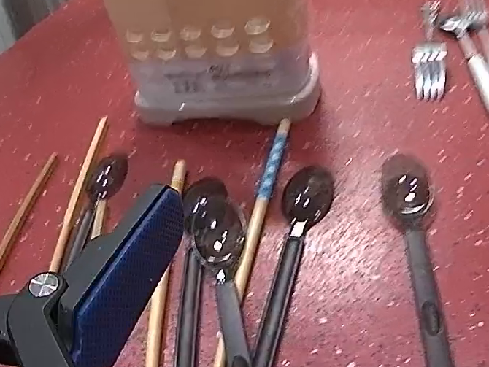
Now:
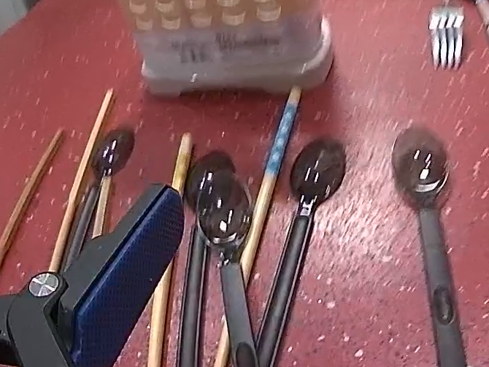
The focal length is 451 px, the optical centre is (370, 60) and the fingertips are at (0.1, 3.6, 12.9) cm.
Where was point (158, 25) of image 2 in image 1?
[154, 55]
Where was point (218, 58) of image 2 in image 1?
[211, 89]
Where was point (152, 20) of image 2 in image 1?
[148, 50]
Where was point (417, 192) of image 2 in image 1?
[403, 214]
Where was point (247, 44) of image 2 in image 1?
[239, 75]
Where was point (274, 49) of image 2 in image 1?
[265, 81]
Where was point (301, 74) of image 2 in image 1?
[290, 106]
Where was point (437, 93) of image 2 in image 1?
[421, 123]
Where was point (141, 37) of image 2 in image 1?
[136, 67]
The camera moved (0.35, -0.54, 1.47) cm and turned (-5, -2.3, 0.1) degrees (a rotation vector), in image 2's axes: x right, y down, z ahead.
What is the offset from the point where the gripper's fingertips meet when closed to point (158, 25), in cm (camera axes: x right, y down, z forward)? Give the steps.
Same point in image 1: (154, 55)
Lens distortion: too large to triangulate
Depth ≈ 29.4 cm
Right of the camera ≈ -15.0 cm
Down from the camera ≈ -2.5 cm
From the fingertips = (right, down, depth) - fingertips = (-15.0, -2.5, 29.4) - (0.1, 3.6, 12.9) = (-15.1, -6.1, 16.5) cm
Is that point where the fingertips would close? no
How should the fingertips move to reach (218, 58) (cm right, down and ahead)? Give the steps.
Same point in image 1: (211, 89)
Lens distortion: too large to triangulate
Depth ≈ 30.8 cm
Right of the camera ≈ -10.8 cm
Down from the camera ≈ -0.1 cm
From the fingertips = (right, down, depth) - fingertips = (-10.8, -0.1, 30.8) - (0.1, 3.6, 12.9) = (-10.9, -3.7, 17.9) cm
Is that point where the fingertips would close? no
